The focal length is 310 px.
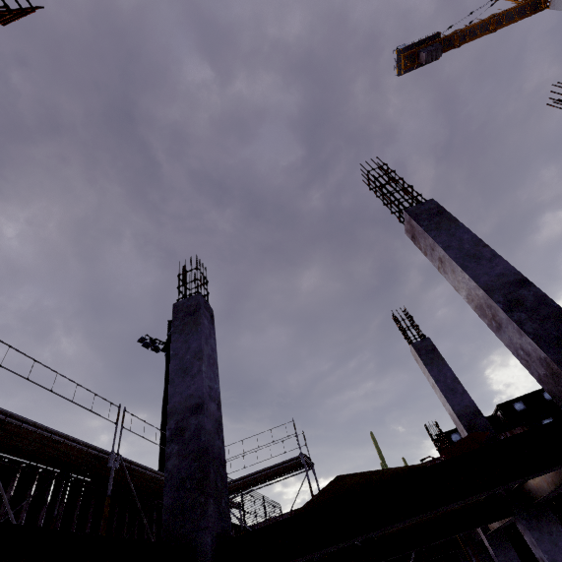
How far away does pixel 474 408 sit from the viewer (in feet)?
25.5

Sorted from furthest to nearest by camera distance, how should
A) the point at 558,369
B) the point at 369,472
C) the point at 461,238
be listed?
the point at 461,238 > the point at 558,369 > the point at 369,472

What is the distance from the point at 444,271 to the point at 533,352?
6.46ft

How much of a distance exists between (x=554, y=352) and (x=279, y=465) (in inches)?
418

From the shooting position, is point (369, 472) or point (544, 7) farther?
point (544, 7)

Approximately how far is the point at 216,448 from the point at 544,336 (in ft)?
15.0

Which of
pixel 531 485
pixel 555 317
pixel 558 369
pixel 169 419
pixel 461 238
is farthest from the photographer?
pixel 531 485

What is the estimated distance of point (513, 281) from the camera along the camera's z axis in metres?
4.36

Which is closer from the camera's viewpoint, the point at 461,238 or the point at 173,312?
the point at 461,238

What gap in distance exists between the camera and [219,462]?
4.39m

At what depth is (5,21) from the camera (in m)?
4.47

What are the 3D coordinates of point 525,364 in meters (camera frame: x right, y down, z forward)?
(3.29, 1.13, 4.07)

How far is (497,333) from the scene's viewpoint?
176 inches

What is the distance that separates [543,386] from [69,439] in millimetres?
9375

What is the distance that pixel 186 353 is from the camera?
5.46m

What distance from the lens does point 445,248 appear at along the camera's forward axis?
518 centimetres

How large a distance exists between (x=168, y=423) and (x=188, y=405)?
14.1 inches

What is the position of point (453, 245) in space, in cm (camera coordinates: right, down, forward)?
(287, -58, 517)

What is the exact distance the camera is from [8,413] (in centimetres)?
629

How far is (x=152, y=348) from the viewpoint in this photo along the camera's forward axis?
766 inches

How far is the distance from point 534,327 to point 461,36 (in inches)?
2349

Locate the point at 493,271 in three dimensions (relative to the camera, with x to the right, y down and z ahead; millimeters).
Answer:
(3169, -143, 4584)

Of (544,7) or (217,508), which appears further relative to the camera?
(544,7)
